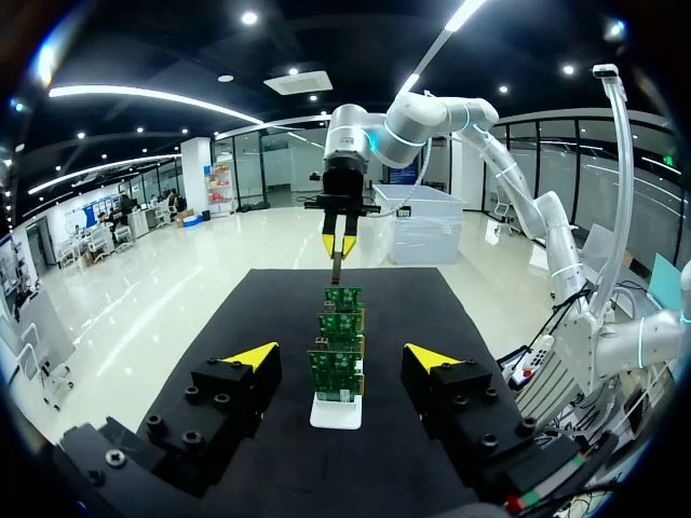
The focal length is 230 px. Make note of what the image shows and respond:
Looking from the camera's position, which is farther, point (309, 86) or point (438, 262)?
point (309, 86)

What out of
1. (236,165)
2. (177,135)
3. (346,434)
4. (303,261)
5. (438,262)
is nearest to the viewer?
(346,434)

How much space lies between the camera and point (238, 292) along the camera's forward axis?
0.656 metres

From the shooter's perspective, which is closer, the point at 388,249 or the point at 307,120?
the point at 388,249

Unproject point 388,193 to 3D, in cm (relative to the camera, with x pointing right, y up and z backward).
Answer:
(53.5, 91.2, -288.7)

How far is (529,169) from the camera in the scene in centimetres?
326.2

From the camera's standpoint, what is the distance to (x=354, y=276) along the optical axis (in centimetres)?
75.3

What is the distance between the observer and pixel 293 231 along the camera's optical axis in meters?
3.954

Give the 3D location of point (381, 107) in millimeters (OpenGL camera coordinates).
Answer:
(784, 3587, -4326)

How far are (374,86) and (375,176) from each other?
2197 millimetres

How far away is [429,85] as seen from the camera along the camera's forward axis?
2.833m

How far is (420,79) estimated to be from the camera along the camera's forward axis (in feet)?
8.709

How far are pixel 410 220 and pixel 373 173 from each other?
315.3 cm

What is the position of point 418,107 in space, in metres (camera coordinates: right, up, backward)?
(0.147, 0.324, -0.377)

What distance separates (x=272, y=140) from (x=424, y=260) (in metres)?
4.935

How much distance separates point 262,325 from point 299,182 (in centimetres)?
550.2

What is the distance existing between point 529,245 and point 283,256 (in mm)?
4409

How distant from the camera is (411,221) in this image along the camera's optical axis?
2.373 meters

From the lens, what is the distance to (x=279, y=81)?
2503 millimetres

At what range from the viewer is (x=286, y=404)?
1.064 ft

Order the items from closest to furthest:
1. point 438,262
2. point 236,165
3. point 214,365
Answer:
1. point 214,365
2. point 438,262
3. point 236,165

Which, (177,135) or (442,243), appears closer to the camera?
(442,243)

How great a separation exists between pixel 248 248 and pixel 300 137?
3498 mm
